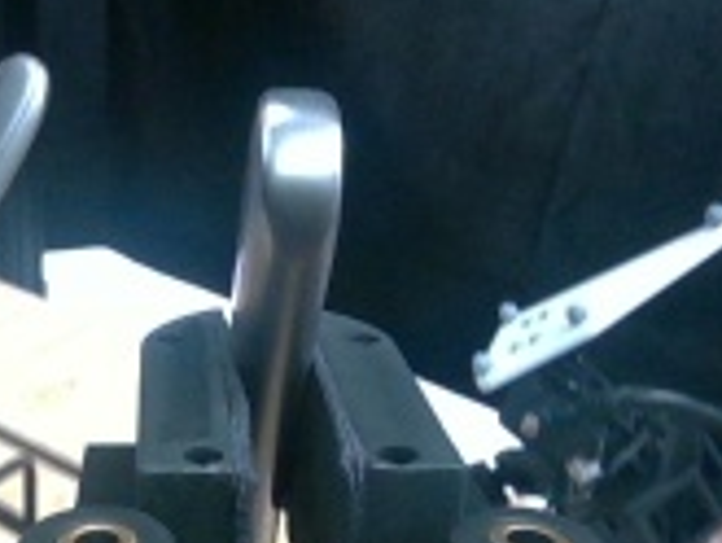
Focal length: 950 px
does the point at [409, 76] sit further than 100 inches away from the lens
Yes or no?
No.
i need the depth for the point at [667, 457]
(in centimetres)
Close to 31.8 centimetres.
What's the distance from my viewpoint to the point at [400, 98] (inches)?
The point at [400, 98] sits about 51.1 inches away.
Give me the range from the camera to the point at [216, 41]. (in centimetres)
142.0 centimetres or so.
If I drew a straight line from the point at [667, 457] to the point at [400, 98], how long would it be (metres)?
Roughly 1.020 metres.
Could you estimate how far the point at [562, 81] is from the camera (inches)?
The point at [562, 81] sits about 47.0 inches away.
